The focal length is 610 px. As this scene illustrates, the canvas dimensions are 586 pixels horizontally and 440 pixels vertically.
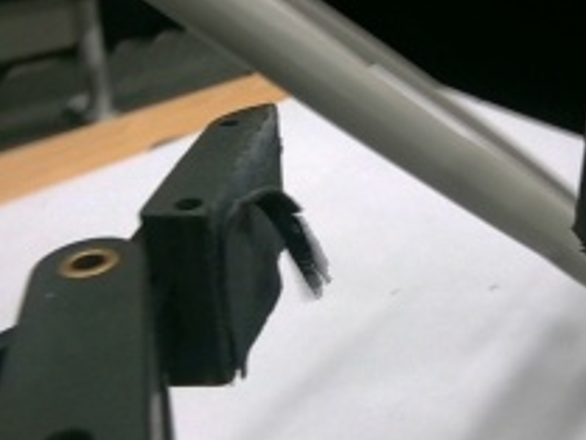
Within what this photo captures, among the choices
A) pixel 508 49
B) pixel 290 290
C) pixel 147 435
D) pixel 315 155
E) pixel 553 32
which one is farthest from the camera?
pixel 508 49

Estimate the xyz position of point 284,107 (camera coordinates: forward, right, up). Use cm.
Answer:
(56.1, -0.6, 10.3)

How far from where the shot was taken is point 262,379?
0.305 m

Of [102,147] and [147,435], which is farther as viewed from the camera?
[102,147]

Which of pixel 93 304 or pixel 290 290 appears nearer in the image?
pixel 93 304

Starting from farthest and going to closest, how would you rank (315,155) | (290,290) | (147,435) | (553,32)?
1. (553,32)
2. (315,155)
3. (290,290)
4. (147,435)

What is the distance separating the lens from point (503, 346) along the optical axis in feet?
1.044

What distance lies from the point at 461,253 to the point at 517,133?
186 mm

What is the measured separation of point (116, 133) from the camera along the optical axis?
0.549 m

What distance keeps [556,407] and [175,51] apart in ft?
7.582

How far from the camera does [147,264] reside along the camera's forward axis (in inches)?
3.07

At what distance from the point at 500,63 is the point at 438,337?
2.553 ft

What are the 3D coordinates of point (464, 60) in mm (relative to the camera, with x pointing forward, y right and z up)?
(1055, 309, 290)

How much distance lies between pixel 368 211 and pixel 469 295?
0.101 meters

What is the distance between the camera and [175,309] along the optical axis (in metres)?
0.085

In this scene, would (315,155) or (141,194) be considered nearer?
(141,194)

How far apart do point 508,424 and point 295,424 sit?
9.9cm

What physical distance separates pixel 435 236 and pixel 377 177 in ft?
0.264

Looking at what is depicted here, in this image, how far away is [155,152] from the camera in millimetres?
488

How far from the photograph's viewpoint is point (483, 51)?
3.301 feet

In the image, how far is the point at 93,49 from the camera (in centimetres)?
180.2

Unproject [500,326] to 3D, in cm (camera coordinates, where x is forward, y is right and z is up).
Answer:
(33.0, 11.5, -6.0)

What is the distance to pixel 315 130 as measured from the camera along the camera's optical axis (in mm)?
523
